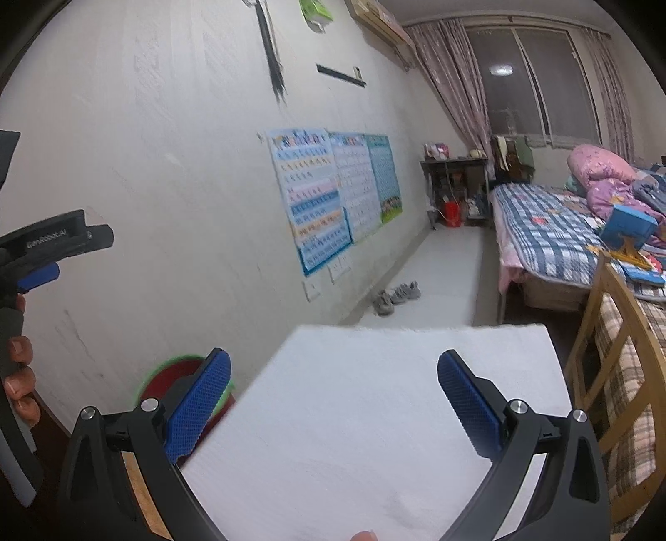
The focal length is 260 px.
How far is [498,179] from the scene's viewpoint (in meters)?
2.19

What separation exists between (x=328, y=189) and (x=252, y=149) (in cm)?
43.5

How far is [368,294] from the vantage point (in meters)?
1.46

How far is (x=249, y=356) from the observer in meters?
0.80

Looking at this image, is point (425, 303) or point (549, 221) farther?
point (425, 303)

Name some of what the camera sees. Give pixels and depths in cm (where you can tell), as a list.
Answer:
- wooden chair (609,364)
- bin (167,375): 48.2 cm

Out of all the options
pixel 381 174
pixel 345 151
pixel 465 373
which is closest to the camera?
pixel 465 373

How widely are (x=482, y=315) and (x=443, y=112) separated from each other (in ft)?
7.78

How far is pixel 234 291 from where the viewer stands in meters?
0.75

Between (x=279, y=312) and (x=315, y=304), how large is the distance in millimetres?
205

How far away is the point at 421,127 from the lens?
236.6cm

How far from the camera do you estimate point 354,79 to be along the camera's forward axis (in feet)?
4.08

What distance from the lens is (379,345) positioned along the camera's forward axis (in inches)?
18.38

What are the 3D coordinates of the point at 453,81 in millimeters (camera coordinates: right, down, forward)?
(1298, -2155, 1900)

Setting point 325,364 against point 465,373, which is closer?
point 465,373

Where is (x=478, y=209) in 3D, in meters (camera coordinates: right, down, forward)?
(1.516, -0.747, 2.301)

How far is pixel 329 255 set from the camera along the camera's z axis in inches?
45.03

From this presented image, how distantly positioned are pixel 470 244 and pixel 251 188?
6.155 feet
